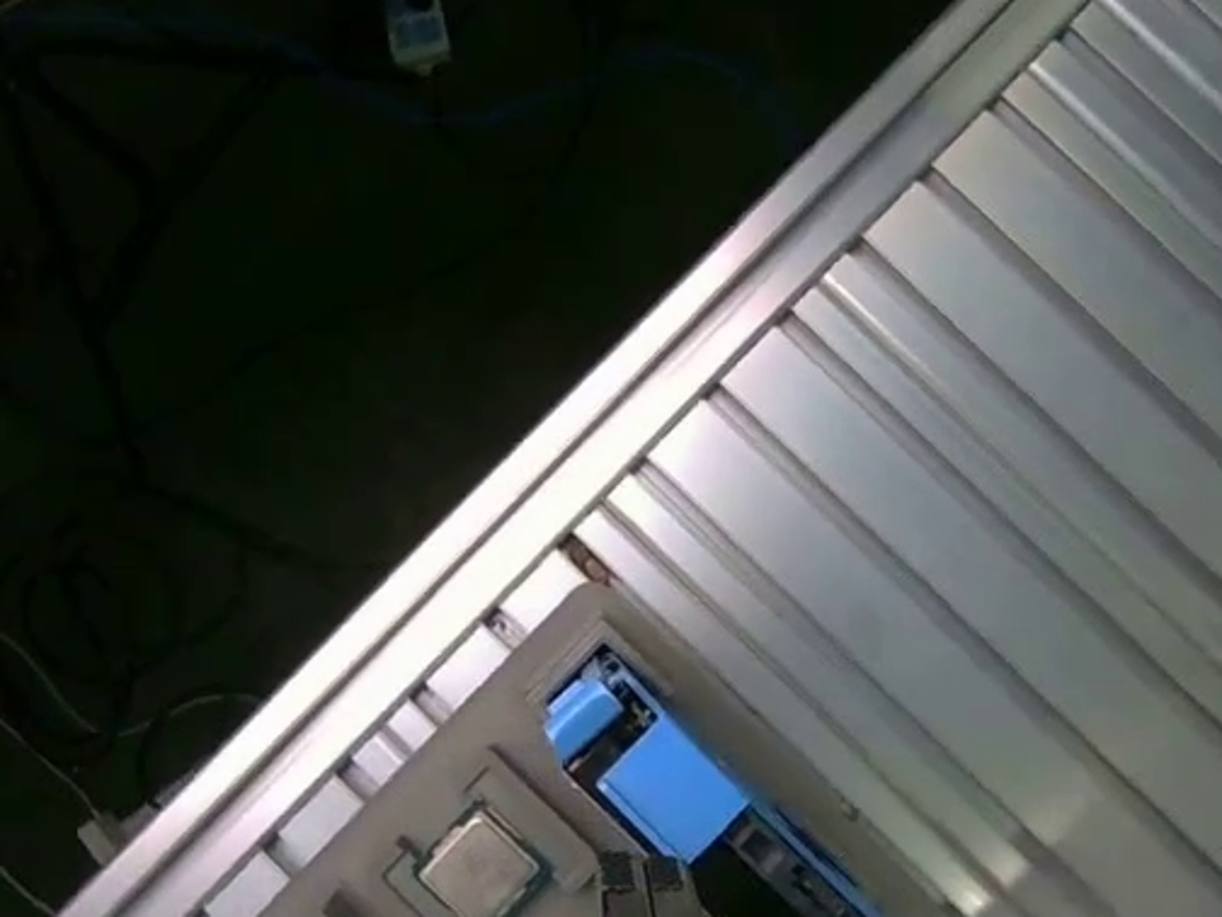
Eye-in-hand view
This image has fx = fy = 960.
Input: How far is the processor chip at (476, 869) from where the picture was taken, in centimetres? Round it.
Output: 34 centimetres.
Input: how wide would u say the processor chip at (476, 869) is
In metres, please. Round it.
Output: 0.04 metres.
